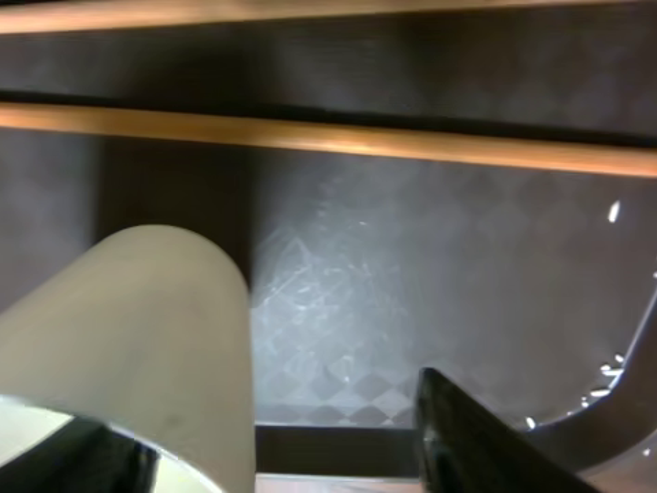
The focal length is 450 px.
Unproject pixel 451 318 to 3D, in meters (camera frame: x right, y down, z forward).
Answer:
(0.043, 0.026, 0.163)

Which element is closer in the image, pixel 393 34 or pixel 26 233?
pixel 393 34

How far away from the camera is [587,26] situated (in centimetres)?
12.1

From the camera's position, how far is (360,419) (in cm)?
18.6

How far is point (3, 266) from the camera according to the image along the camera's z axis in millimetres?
146

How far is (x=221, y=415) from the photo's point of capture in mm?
88

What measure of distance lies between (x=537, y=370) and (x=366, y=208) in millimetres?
95

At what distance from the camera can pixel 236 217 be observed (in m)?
0.141

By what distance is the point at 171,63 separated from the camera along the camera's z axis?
0.392 ft

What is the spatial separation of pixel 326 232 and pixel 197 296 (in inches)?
1.93

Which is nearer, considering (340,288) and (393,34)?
(393,34)

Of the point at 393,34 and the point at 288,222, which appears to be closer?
the point at 393,34

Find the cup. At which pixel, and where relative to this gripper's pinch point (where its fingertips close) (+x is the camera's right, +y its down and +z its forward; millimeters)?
(123,329), offset (-32, -17, -8)

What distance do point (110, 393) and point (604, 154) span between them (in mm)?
142

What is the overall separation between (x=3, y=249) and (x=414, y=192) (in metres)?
0.140

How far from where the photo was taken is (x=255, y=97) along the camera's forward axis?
4.92 inches

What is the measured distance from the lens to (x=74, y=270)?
112 millimetres

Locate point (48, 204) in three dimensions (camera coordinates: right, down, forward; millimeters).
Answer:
(-92, -14, 136)
